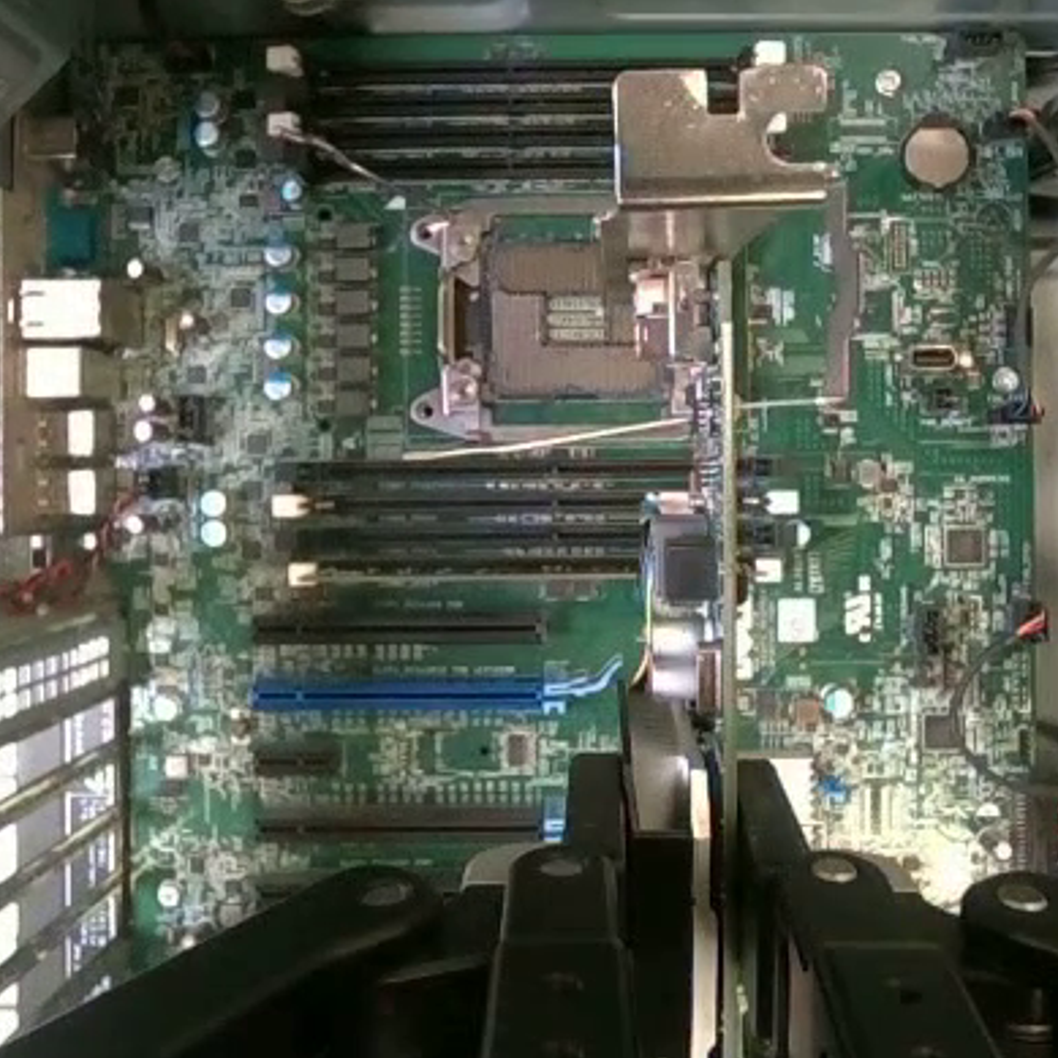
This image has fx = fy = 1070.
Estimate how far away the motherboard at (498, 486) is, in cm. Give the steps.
True size ≈ 30.3 cm
Opposite edges: (31, 507), (1028, 463)
Apparent size = sqrt((1028 - 31)^2 + (507 - 463)^2) = 998 px
Distance = focal length * true size / apparent size = 1070 * 30.3 / 998 = 32.5 cm
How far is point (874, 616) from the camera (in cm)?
33.2
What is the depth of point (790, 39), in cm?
33.3
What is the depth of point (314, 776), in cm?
33.3
